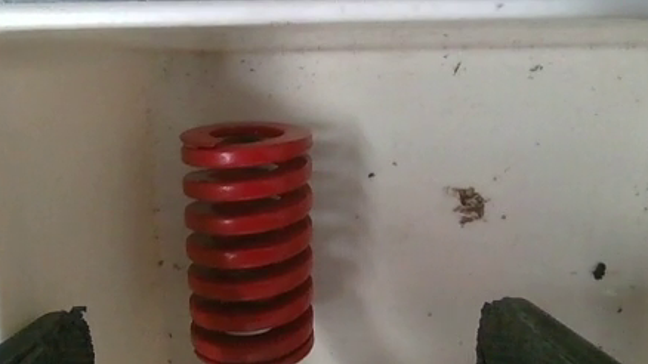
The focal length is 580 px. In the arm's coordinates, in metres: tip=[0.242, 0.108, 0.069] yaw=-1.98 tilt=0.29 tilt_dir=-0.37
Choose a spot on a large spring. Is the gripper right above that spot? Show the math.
Large spring: pixel (246, 216)
Where the gripper would land: (272, 268)
Gap right in the image ≈ -0.005 m
Gap up in the image ≈ 0.012 m
Image right, in the arm's axes = (cos(yaw), sin(yaw)) = (cos(-1.98), sin(-1.98)) = (-0.398, -0.917)
Image up, in the arm's axes = (-sin(yaw), cos(yaw)) = (0.917, -0.398)
Move = gap right × image right + gap up × image up = -0.005 × (-0.398, -0.917) + 0.012 × (0.917, -0.398) = (0.013, 0.000) m
New position = tip + move = (0.242, 0.108) + (0.013, 0.000) = (0.255, 0.108) m
Distance to move = √(0.013² + 0.000²) = 0.013 m
Lined up (within 0.02 m)? 0.013 < 0.02, so yes
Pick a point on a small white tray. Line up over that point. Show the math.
Small white tray: pixel (588, 110)
Where the gripper would land: (272, 268)
Gap right in the image ≈ 0.078 m
Gap up in the image ≈ 0.031 m
Image right, in the arm's axes = (cos(yaw), sin(yaw)) = (cos(-1.98), sin(-1.98)) = (-0.398, -0.917)
Image up, in the arm's axes = (-sin(yaw), cos(yaw)) = (0.917, -0.398)
Move = gap right × image right + gap up × image up = 0.078 × (-0.398, -0.917) + 0.031 × (0.917, -0.398) = (-0.003, -0.084) m
New position = tip + move = (0.242, 0.108) + (-0.003, -0.084) = (0.239, 0.024) m
Distance to move = √((-0.003)² + (-0.084)²) = 0.084 m
Lined up already (within 0.02 m)? 0.084 ≥ 0.02, so no
